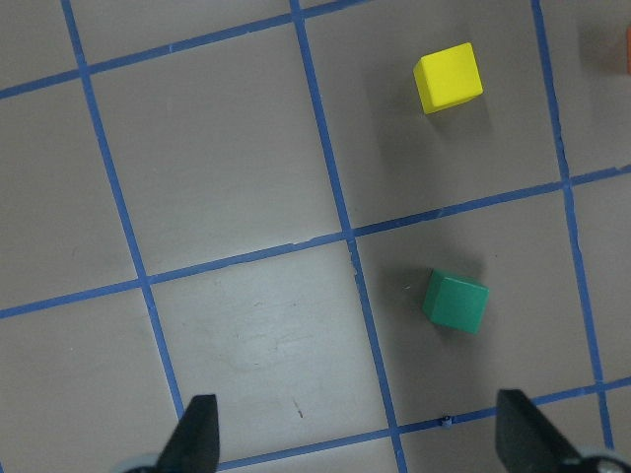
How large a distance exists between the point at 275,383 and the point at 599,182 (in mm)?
425

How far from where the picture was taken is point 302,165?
0.50 metres

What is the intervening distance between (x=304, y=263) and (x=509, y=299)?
0.23 metres

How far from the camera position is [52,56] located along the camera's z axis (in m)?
0.49

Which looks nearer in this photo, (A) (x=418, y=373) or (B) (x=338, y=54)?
(B) (x=338, y=54)

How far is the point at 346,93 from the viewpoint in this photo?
1.604 ft

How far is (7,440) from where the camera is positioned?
1.801ft

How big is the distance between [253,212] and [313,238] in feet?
0.24

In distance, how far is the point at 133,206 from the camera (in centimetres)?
51.0

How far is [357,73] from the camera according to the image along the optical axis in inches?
19.14

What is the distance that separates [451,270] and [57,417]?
49.5cm

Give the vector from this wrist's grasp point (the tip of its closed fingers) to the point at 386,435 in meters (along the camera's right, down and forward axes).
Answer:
(0.067, 0.176, 0.375)

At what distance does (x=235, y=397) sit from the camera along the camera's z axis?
535 mm

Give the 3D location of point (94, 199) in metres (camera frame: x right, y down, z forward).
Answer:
(-0.253, -0.041, 0.510)

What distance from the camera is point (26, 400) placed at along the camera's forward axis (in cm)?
54.2

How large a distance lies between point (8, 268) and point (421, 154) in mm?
486

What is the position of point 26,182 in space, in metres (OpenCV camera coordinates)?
(-0.329, -0.060, 0.510)

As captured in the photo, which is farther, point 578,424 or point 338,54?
point 578,424

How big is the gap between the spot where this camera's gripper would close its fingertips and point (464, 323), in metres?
0.34

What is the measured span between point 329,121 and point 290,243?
0.14m

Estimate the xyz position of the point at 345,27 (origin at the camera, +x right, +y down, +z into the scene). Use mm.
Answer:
(27, -220, 480)

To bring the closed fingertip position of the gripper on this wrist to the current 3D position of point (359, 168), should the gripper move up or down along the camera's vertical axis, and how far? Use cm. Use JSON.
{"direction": "up", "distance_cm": 13.2}

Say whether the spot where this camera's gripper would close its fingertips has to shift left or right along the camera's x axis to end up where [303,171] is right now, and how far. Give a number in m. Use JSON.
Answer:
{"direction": "left", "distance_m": 0.030}

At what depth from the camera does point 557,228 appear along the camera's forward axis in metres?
0.50

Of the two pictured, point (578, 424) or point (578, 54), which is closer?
point (578, 54)
